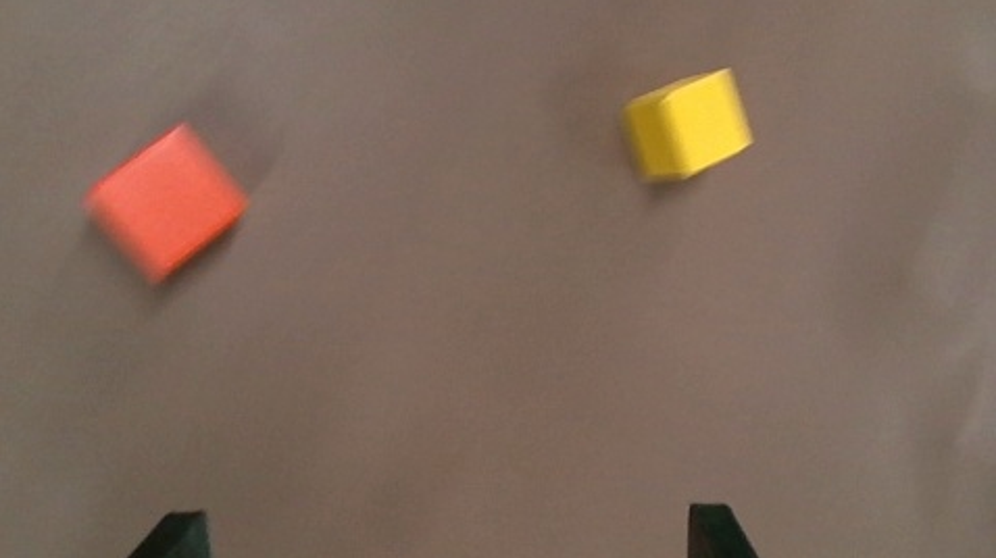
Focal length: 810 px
[INFO] sideways move to the red block at (171,198) (millimeters; positive means right): -143
[INFO] the red block at (171,198) forward offset from the jaw tips along the approach axis (millimeters): 210
[INFO] the red block at (171,198) above/below tool axis (wrist cam) (millimeters; positive means down): -53
